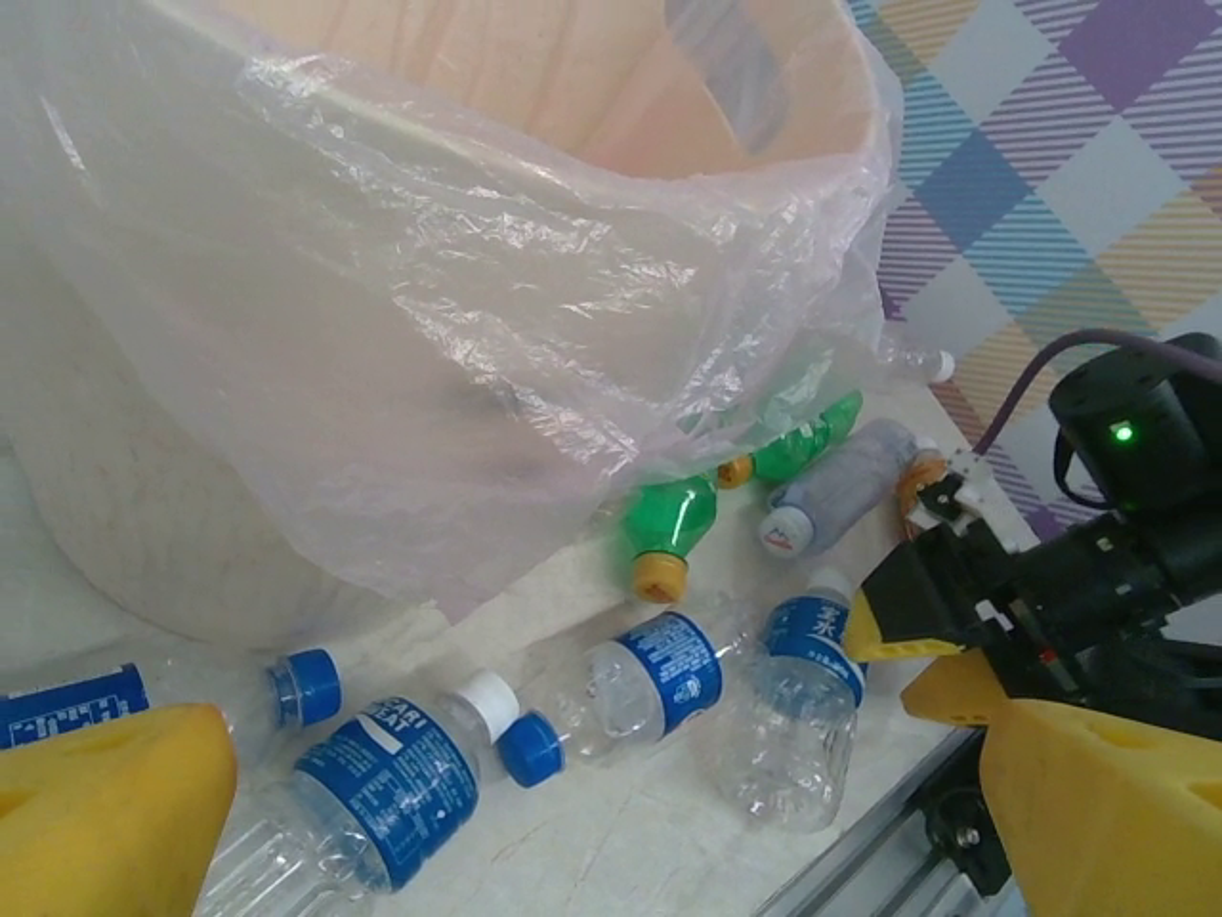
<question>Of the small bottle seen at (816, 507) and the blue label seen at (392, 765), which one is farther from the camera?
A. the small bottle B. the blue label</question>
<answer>A</answer>
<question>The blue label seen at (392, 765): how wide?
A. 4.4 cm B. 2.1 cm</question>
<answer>A</answer>
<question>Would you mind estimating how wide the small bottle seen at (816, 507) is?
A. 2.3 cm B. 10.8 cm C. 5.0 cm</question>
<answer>C</answer>
